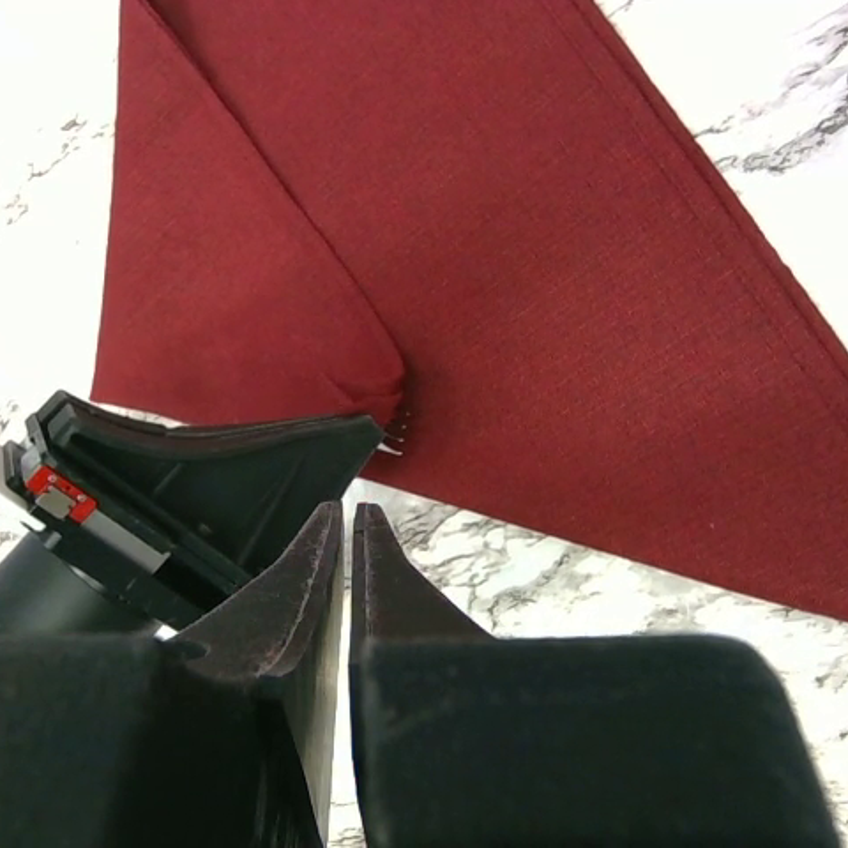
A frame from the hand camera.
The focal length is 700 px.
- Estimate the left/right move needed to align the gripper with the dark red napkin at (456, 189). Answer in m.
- Estimate: 0.043 m right.
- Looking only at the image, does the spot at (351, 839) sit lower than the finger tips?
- Yes.
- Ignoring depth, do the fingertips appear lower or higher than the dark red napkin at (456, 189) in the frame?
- In the frame, the fingertips appear lower than the dark red napkin at (456, 189).
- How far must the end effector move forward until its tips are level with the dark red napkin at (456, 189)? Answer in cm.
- Approx. 19.9 cm.
